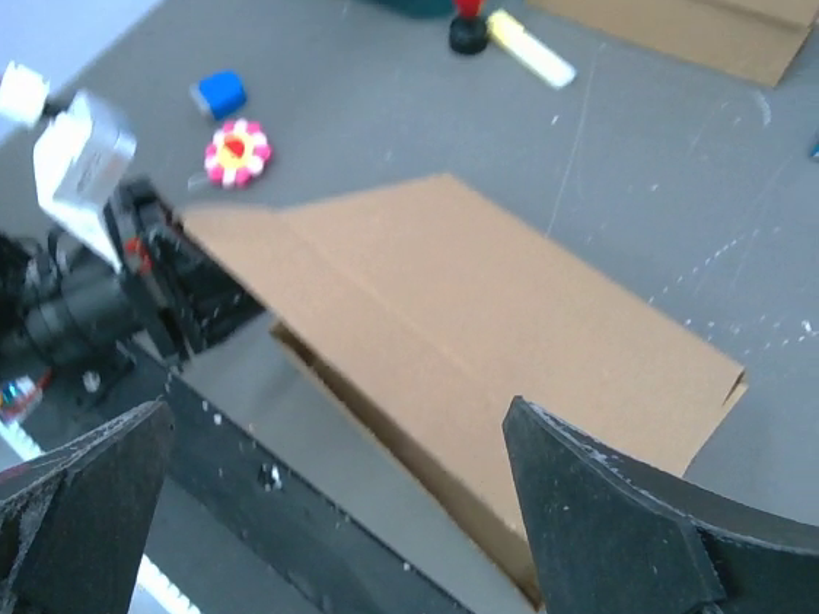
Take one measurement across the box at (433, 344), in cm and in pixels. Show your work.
Physical size ≈ 19.5 cm
Opposite edges: (356, 421), (543, 236)
Size in the image = sqrt((543 - 356)^2 + (421 - 236)^2) = 263 px
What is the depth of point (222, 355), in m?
0.490
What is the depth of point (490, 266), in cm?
37.1
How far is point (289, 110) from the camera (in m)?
0.601
